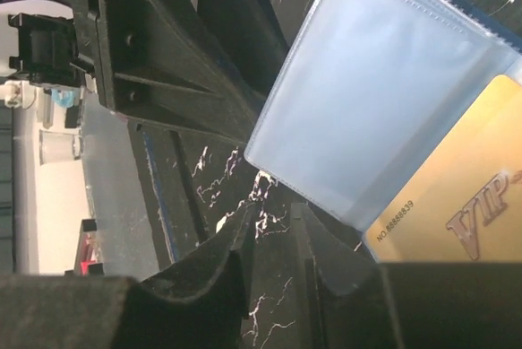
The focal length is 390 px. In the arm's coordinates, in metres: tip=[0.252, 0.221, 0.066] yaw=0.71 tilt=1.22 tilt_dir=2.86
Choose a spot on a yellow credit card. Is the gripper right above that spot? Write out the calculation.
Yellow credit card: pixel (517, 194)
Spot straight below the gripper: (356, 204)
Offset right in the image ≈ 0.069 m
Offset up in the image ≈ 0.007 m
Image right, in the arm's axes = (cos(yaw), sin(yaw)) = (cos(0.71), sin(0.71)) = (0.758, 0.652)
Image up, in the arm's axes = (-sin(yaw), cos(yaw)) = (-0.652, 0.758)
Move = offset right × image right + offset up × image up = 0.069 × (0.758, 0.652) + 0.007 × (-0.652, 0.758) = (0.048, 0.050) m
Target = tip + move = (0.252, 0.221) + (0.048, 0.050) = (0.300, 0.271) m
Distance to move = √(0.048² + 0.050²) = 0.069 m
Lined up (within 0.02 m)? 0.069 ≥ 0.02, so no
